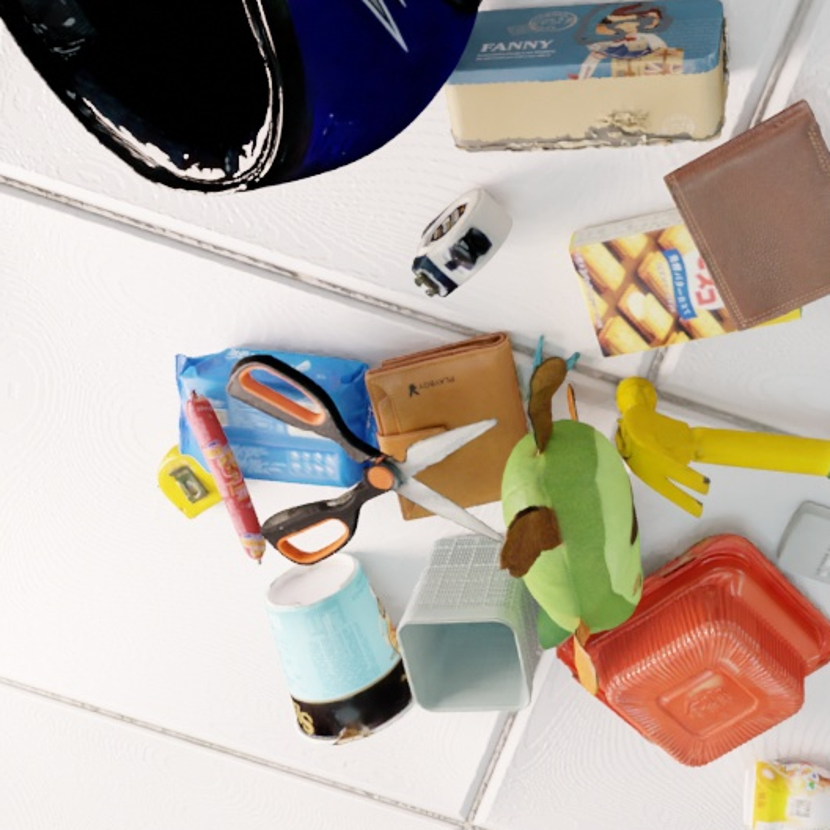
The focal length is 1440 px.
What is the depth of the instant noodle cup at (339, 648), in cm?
113.8
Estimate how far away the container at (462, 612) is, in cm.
109.3
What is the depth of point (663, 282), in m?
0.945
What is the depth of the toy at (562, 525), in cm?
97.5
